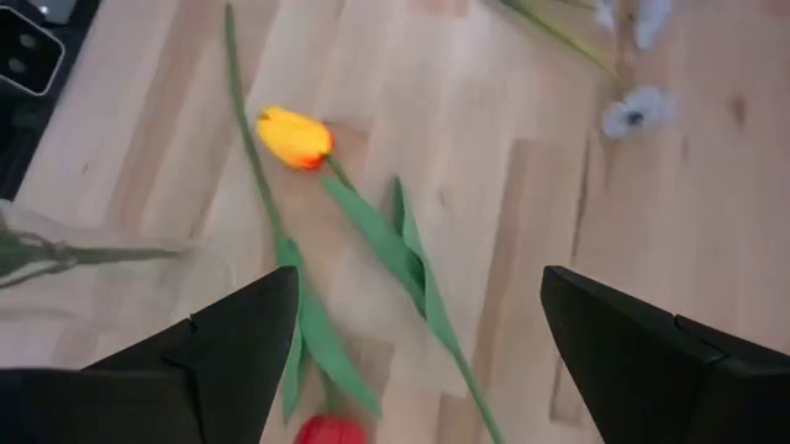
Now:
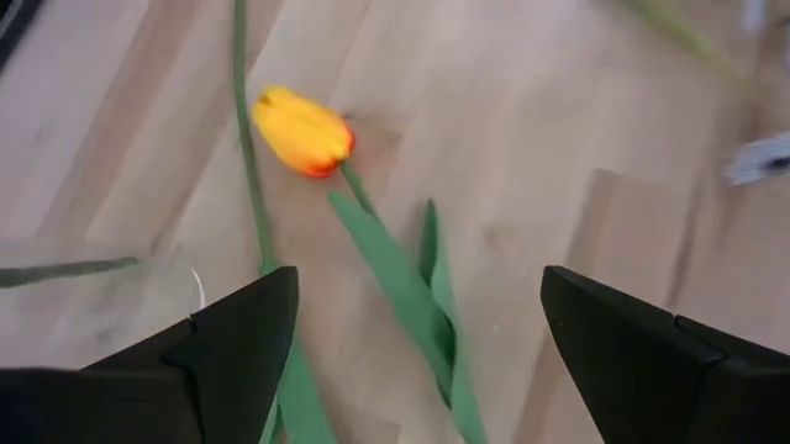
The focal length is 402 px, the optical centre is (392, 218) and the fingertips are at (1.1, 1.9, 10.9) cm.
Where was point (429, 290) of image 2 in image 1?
[401, 238]
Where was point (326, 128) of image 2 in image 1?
[312, 133]
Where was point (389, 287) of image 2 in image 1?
[372, 241]
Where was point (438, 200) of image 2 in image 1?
[402, 174]
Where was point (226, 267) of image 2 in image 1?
[248, 248]
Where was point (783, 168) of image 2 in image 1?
[639, 121]
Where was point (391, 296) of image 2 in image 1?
[374, 246]
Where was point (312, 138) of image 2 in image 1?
[303, 141]
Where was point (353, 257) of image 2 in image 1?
[342, 223]
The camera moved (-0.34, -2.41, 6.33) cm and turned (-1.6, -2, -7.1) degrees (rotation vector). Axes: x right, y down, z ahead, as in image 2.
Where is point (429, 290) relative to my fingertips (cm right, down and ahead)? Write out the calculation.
In image 1: (401, 238)
Lens distortion: small
Without the rotation = (401, 238) rotated by (1.6, 2, 7.1) degrees = (413, 229)
Disparity in y = 229 - 290 = -61 px
Pixels from centre = 229 - 218 = 11 px
Depth = (focal length * move down - pixels from centre * move ahead) / disparity = (402 * (-2.41) - 11 * 6.33) / (-61) = (-968.82 - 69.63) / (-61) = -1038.45 / (-61) = 17.0 cm
Right of the camera = (x - centre x) * depth / focal length = (429 - 392) * 17.0 / 402 = 1.6 cm
Down from the camera = (y - centre y) * depth / focal length = (290 - 218) * 17.0 / 402 = 3.0 cm
From the fingertips = (right, down, depth) - fingertips = (1.6, 3.0, 17.0) - (1.1, 1.9, 10.9) = (0.5, 1.1, 6.1) cm
Would the fingertips close on that exact spot? no
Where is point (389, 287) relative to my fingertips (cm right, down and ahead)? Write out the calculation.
In image 1: (372, 241)
Lens distortion: small
Without the rotation = (372, 241) rotated by (1.6, 2, 7.1) degrees = (384, 228)
Disparity in y = 228 - 287 = -59 px
Pixels from centre = 228 - 218 = 10 px
Depth = (focal length * move down - pixels from centre * move ahead) / disparity = (402 * (-2.41) - 10 * 6.33) / (-59) = (-968.82 - 63.3) / (-59) = -1032.12 / (-59) = 17.5 cm
Right of the camera = (x - centre x) * depth / focal length = (389 - 392) * 17.5 / 402 = -0.1 cm
Down from the camera = (y - centre y) * depth / focal length = (287 - 218) * 17.5 / 402 = 3.0 cm
From the fingertips = (right, down, depth) - fingertips = (-0.1, 3.0, 17.5) - (1.1, 1.9, 10.9) = (-1.2, 1.1, 6.6) cm
Would the fingertips close on that exact spot? no
